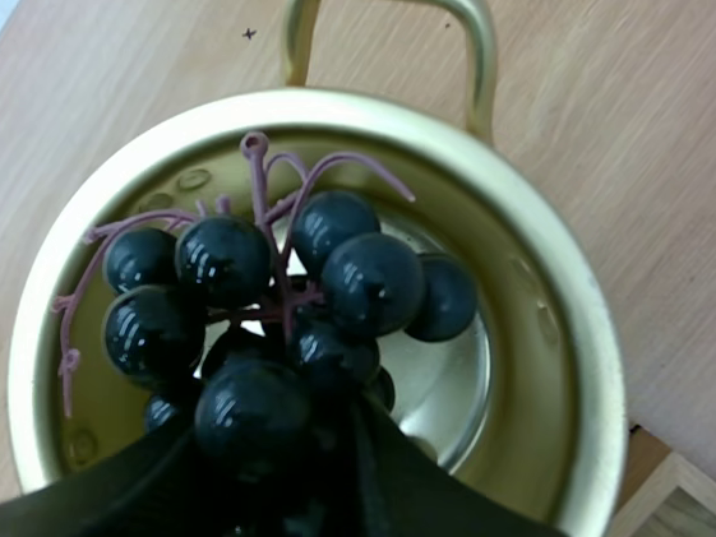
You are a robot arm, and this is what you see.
What depth does the camera see the open golden pot at (557, 350) at?
a) 12 cm b) 8 cm
a
Estimate the camera's range to the wooden table at (651, 93).
a) 10 cm b) 18 cm
b
Is it the spot at pixel (481, 77) or the spot at pixel (636, 441) that's closer to the camera?
a) the spot at pixel (481, 77) b) the spot at pixel (636, 441)
a
Length of the straight line joining the open golden pot at (557, 350) and the spot at pixel (481, 77)?
a) 7 cm b) 4 cm
a
Distance between the wooden table at (651, 93) and the spot at pixel (26, 246) please
a) 53 cm b) 26 cm
b
